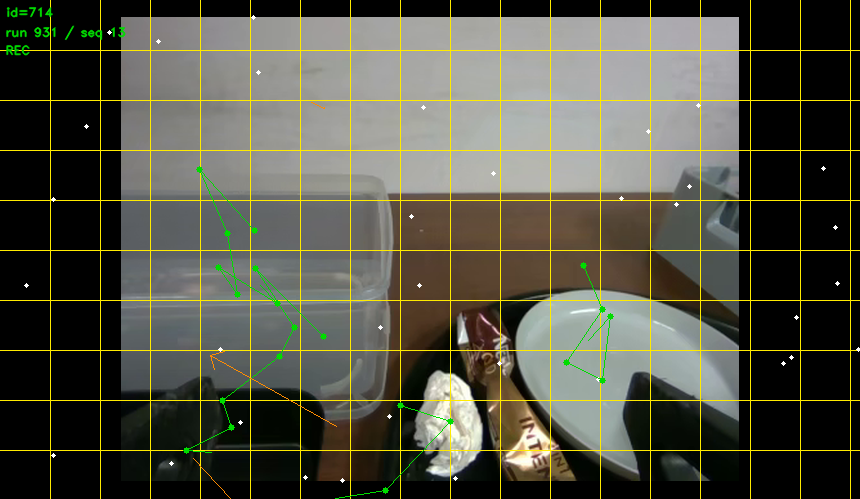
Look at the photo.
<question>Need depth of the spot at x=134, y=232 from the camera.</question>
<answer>396 mm.</answer>
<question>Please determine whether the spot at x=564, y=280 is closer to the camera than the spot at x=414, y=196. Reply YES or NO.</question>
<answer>YES.</answer>
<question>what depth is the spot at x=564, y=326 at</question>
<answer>378 mm.</answer>
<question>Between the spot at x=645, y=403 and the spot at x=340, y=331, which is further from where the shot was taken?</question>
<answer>The spot at x=340, y=331.</answer>
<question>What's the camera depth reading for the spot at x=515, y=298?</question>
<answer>383 mm.</answer>
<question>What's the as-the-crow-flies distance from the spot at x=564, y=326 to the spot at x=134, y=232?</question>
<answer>415 mm.</answer>
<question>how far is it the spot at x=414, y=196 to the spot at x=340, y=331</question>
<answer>402 mm.</answer>
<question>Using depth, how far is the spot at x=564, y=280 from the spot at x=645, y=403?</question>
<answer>384 mm.</answer>
